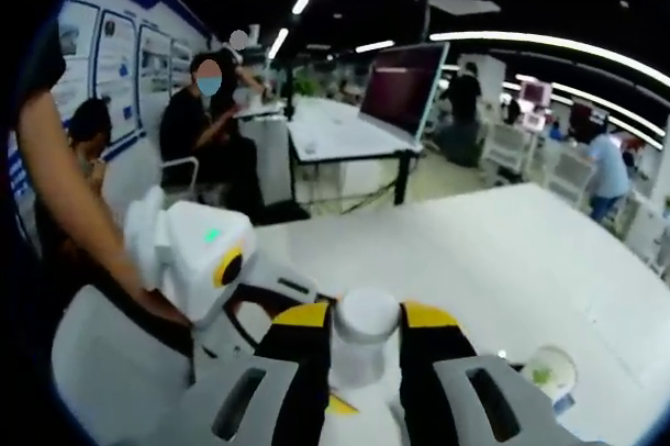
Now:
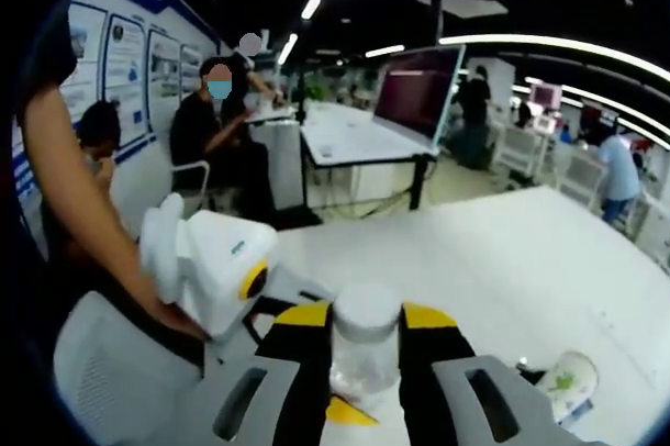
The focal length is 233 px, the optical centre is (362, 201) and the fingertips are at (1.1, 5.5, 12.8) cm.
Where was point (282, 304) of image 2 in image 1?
[264, 293]
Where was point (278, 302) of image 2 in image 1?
[258, 290]
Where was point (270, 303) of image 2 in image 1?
[251, 291]
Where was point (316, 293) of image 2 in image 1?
[298, 283]
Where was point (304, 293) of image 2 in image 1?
[284, 281]
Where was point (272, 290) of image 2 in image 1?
[252, 278]
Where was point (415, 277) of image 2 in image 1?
[398, 270]
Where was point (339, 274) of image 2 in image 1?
[325, 267]
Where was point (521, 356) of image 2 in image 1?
[500, 349]
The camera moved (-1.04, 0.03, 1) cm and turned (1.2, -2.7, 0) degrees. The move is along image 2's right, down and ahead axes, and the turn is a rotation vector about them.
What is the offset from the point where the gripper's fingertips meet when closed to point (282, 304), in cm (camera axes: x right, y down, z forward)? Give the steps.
Same point in image 1: (264, 293)
Lens distortion: too large to triangulate
Estimated depth: about 15.7 cm
Right of the camera: about -6.1 cm
Down from the camera: about 7.9 cm
From the fingertips = (right, down, depth) - fingertips = (-6.1, 7.9, 15.7) - (1.1, 5.5, 12.8) = (-7.2, 2.4, 2.9) cm
If I closed now, would that point be between the fingertips? no
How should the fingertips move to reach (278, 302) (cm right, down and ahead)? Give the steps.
Same point in image 1: (258, 290)
Lens distortion: too large to triangulate
Estimated depth: about 15.6 cm
Right of the camera: about -6.4 cm
Down from the camera: about 7.7 cm
From the fingertips = (right, down, depth) - fingertips = (-6.4, 7.7, 15.6) - (1.1, 5.5, 12.8) = (-7.5, 2.2, 2.8) cm
If I closed now, would that point be between the fingertips? no
